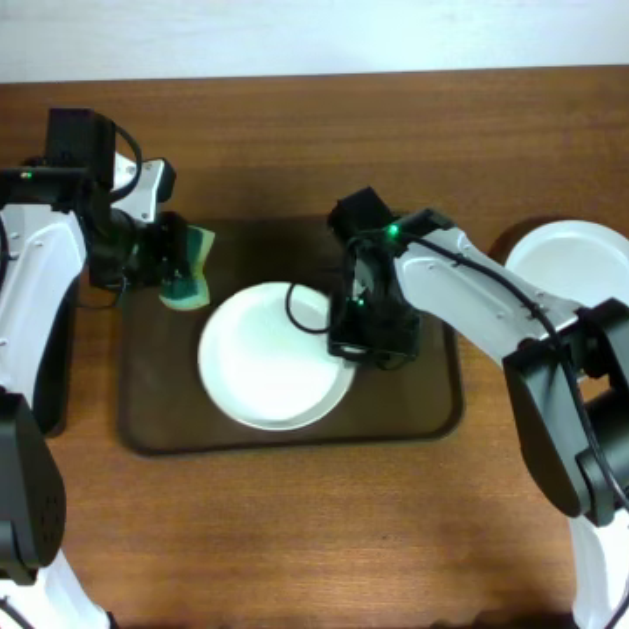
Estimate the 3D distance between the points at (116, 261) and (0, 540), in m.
0.312
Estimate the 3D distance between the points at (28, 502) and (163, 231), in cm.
35.8
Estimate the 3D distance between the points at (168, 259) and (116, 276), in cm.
6.1
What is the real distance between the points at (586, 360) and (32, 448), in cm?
36.9
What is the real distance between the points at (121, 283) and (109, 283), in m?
0.014
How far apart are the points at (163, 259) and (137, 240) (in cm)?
3.6
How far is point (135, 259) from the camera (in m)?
0.749
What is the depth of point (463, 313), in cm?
62.0
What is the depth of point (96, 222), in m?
0.633
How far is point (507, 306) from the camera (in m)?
0.572
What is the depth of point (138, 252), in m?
0.749
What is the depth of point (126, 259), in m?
0.740
